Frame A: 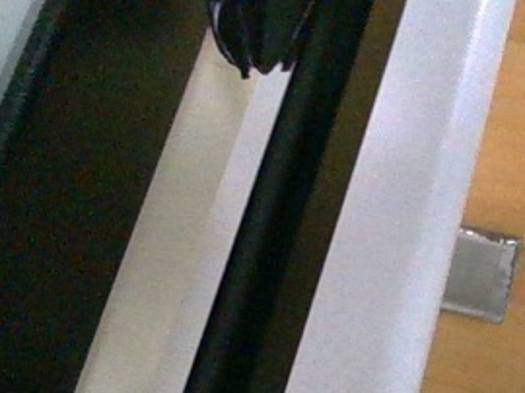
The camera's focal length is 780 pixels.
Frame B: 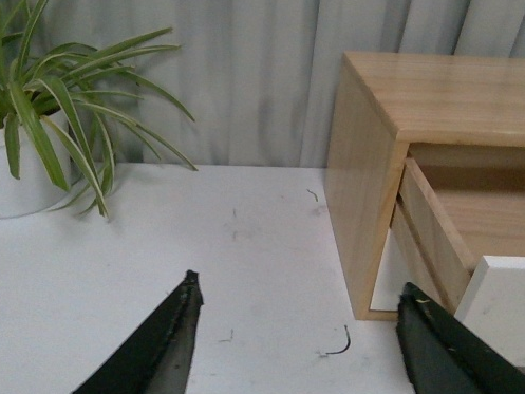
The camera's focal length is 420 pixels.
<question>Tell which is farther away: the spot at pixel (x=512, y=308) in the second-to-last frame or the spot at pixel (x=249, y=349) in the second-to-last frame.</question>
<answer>I'd go with the spot at pixel (x=512, y=308) in the second-to-last frame.</answer>
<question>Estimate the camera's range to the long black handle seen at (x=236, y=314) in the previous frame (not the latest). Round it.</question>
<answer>Around 9 centimeters.</answer>
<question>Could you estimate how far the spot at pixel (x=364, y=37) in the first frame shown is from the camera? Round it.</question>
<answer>10 centimeters or so.</answer>
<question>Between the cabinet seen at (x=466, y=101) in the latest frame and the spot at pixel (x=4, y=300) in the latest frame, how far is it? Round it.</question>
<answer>49 centimeters or so.</answer>
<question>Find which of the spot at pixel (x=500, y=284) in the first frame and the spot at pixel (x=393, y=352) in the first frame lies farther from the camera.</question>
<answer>The spot at pixel (x=500, y=284) in the first frame, by depth.</answer>
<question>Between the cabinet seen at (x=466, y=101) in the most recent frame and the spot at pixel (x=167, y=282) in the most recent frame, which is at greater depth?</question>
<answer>I'd go with the spot at pixel (x=167, y=282) in the most recent frame.</answer>
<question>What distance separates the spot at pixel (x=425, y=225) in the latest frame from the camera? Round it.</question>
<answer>Depth: 29 centimeters.</answer>
